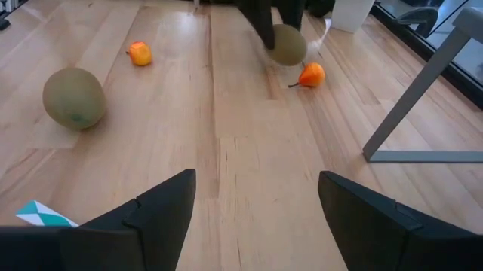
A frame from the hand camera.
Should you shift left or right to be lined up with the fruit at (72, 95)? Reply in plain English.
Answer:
To center on the fruit at (72, 95), the arm must translate left.
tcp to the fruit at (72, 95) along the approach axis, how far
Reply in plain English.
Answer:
The approach depth from the fingertips to the fruit at (72, 95) is about 5.1 inches.
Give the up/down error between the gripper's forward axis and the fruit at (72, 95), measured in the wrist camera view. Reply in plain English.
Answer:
In the gripper's frame, the fruit at (72, 95)'s up/down displacement from the approach line is 0.5 inches up.
